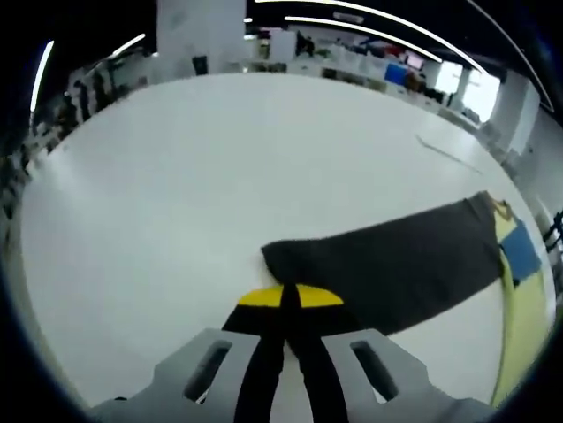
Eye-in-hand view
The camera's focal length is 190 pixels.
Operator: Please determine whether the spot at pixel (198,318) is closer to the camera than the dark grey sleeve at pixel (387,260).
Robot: Yes.
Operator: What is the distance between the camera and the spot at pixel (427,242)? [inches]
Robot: 5.6 inches.
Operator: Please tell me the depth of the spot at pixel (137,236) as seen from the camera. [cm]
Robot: 13.8 centimetres.
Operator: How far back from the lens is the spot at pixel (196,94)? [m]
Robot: 0.480 metres.
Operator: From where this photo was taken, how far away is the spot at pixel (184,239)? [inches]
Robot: 5.6 inches.
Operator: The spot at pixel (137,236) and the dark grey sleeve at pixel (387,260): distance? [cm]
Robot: 22.3 centimetres.
